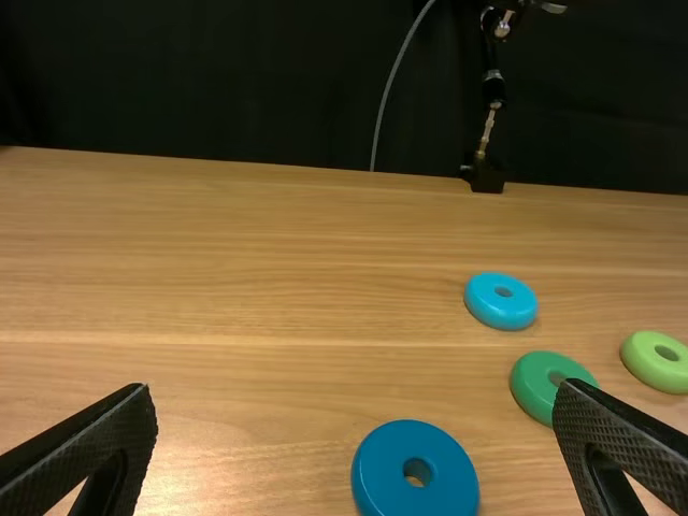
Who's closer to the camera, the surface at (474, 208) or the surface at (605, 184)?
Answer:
That's the surface at (474, 208).
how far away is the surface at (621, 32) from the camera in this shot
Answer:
The camera is 25.0 in from the surface at (621, 32).
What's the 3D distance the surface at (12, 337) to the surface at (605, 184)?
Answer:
Around 34.5 in.
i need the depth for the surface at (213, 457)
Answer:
Maybe 9.0 in.
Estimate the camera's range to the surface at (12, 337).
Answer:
It's 11.1 in away.
